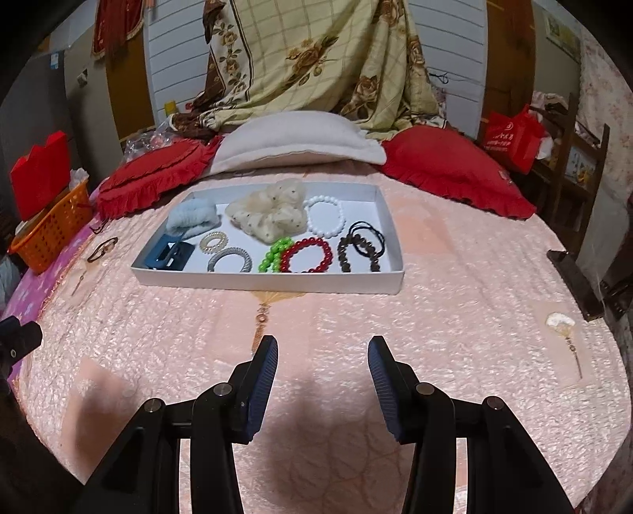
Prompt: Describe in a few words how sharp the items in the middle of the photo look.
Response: Fairly sharp and clear

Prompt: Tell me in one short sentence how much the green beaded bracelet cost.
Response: The photo can't show what the green beaded bracelet cost.

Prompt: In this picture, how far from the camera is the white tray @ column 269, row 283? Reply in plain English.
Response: It's about 25.8 centimeters away.

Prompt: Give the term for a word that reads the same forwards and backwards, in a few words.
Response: A palindrome

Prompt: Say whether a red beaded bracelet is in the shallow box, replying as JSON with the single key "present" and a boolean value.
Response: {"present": true}

